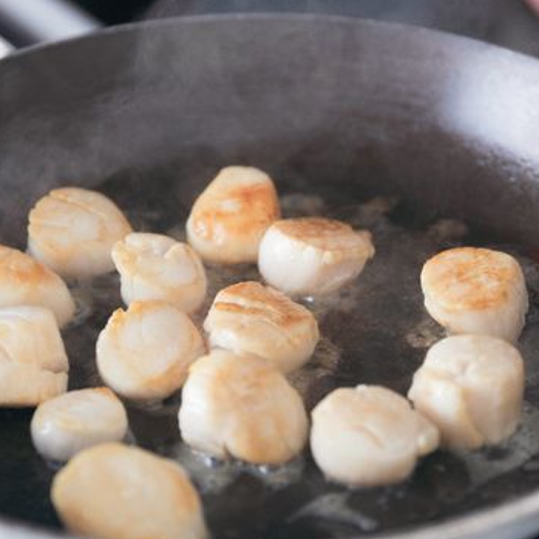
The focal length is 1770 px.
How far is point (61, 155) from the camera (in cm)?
70.4
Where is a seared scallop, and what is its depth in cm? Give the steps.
Location: (128, 499)
Endpoints: (54, 477), (206, 525)
Size in the image = √((206 − 54)² + (525 − 477)²) = 159 px
Physical size ≈ 4.6 cm
Distance = focal length × physical size ÷ size in the image = 1770 × 4.6 ÷ 159 = 51.2 cm
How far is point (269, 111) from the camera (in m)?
0.720
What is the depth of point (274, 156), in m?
0.718
